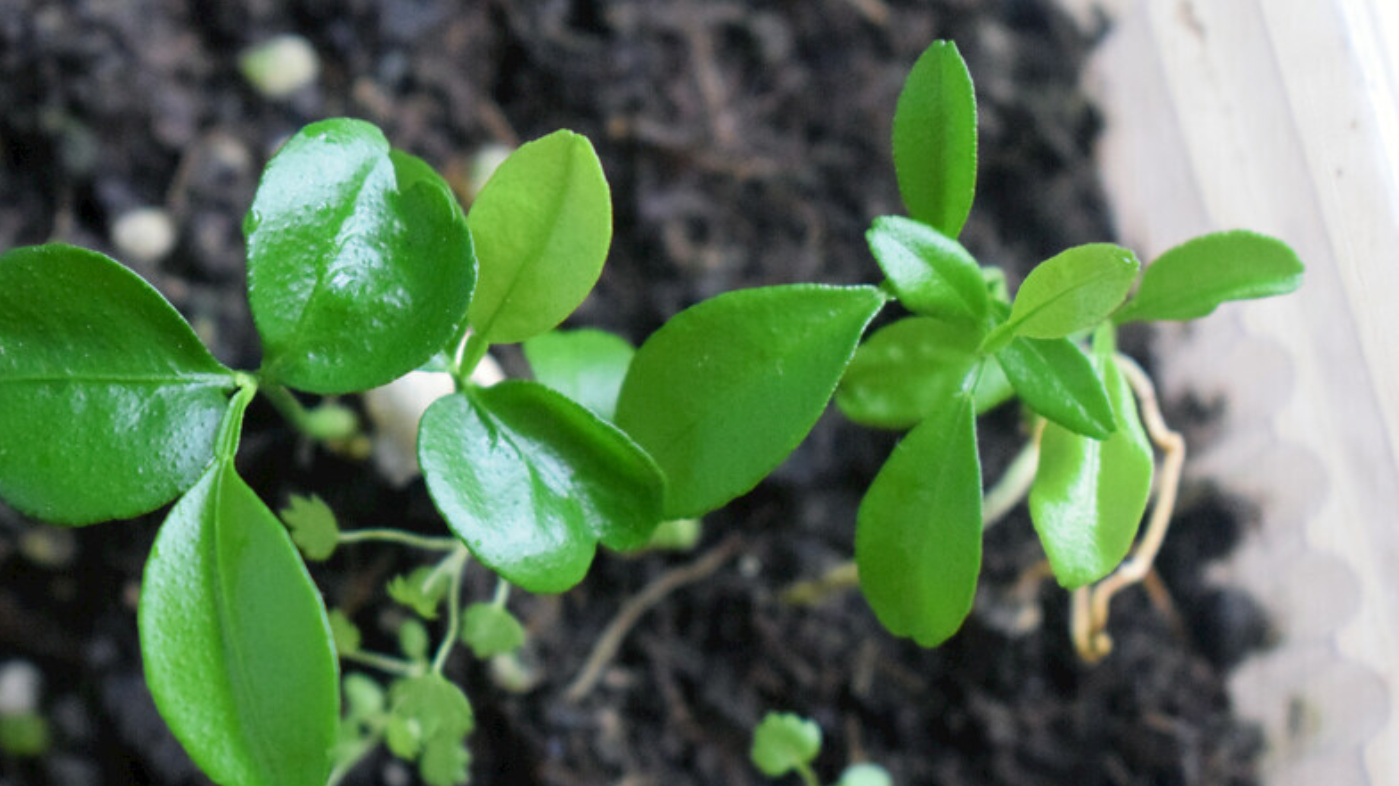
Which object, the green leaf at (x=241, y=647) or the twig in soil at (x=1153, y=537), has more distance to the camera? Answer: The twig in soil, I'd say.
